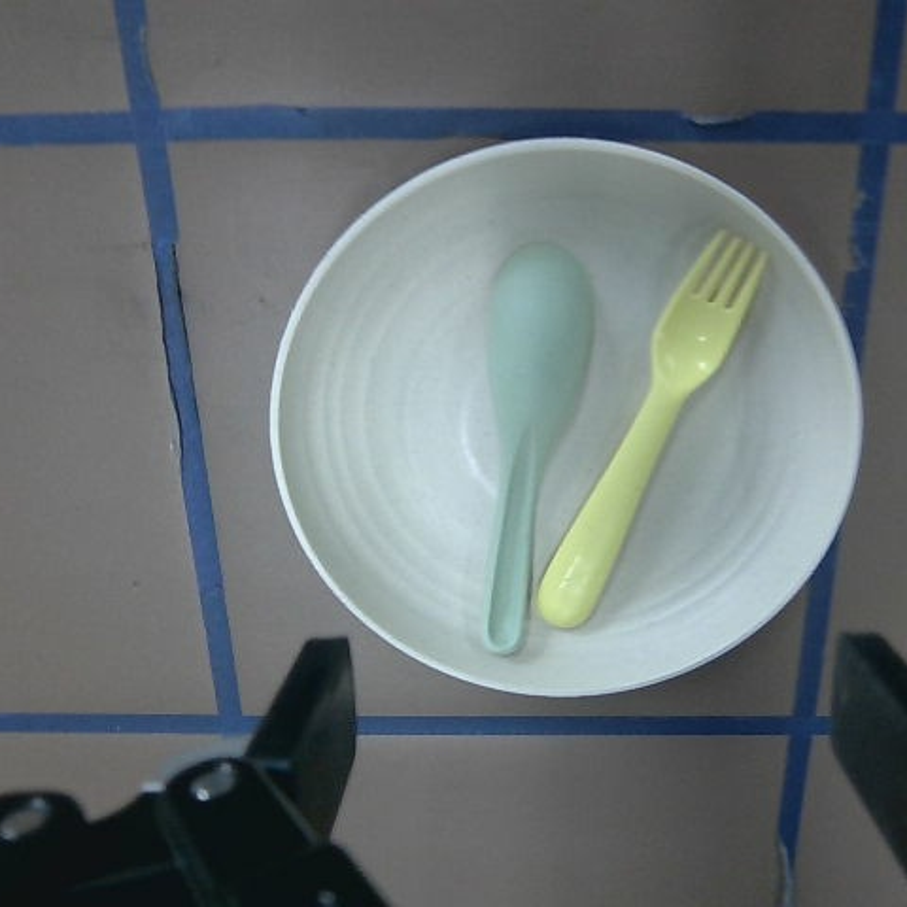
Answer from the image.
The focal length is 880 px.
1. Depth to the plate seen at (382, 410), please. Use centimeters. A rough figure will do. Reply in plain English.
The depth of the plate seen at (382, 410) is 32 cm.
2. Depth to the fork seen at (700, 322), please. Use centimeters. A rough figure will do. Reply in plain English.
The depth of the fork seen at (700, 322) is 30 cm.
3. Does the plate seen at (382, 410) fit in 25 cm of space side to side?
yes
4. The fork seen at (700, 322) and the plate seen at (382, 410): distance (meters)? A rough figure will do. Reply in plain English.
distance from the fork seen at (700, 322) to the plate seen at (382, 410) is roughly 0.12 m
